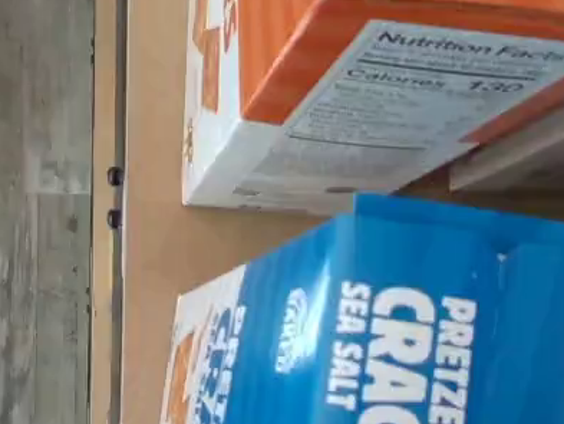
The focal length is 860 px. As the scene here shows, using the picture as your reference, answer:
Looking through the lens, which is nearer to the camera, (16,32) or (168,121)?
(168,121)

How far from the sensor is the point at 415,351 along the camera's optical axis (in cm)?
14.4

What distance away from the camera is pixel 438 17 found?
0.544 ft

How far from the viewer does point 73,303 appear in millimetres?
1048

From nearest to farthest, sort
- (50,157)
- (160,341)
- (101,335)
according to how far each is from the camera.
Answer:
(160,341) → (101,335) → (50,157)

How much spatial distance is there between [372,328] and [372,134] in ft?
0.340

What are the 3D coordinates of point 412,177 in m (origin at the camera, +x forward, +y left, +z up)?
(0.294, -0.044, 0.012)

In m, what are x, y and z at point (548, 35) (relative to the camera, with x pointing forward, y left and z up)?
(0.173, -0.052, 0.034)

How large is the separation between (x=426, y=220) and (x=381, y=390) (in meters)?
0.030

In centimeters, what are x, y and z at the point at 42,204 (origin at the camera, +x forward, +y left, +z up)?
(106.0, 29.6, 0.9)

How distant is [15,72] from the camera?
3.549 ft

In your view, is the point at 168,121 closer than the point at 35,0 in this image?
Yes

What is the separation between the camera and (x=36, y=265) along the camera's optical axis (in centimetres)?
104.5

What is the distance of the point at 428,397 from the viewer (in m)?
0.143

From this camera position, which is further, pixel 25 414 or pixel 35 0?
pixel 35 0

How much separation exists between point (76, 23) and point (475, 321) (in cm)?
104.1

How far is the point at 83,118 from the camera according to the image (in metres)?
1.091

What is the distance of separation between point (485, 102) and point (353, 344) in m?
0.090

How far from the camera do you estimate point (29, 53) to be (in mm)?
1091

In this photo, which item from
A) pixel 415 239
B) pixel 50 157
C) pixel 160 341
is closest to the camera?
pixel 415 239

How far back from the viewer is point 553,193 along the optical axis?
0.384m

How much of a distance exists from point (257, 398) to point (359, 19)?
3.08 inches

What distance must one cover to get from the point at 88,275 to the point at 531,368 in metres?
0.953
